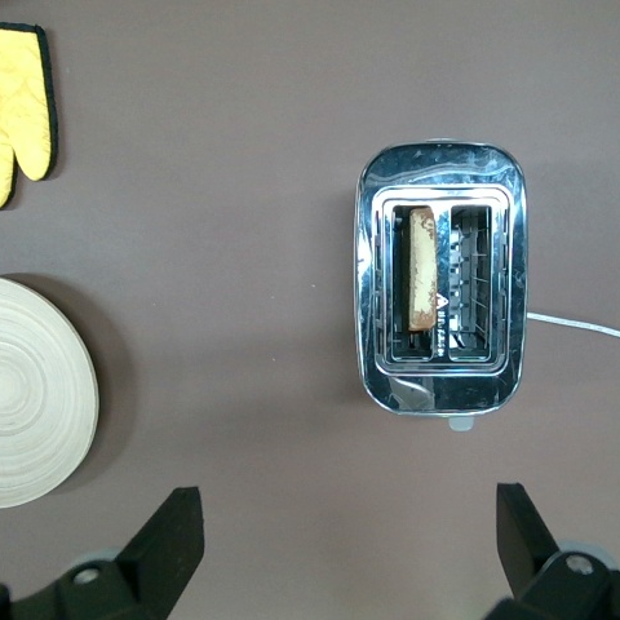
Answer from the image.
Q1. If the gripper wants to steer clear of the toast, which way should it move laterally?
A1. Left.

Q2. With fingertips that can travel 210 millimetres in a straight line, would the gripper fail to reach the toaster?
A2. Yes.

